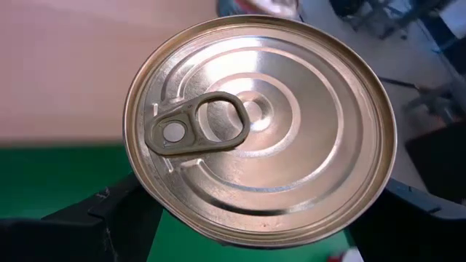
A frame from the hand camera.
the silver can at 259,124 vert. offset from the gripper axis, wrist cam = Up: 29 millimeters
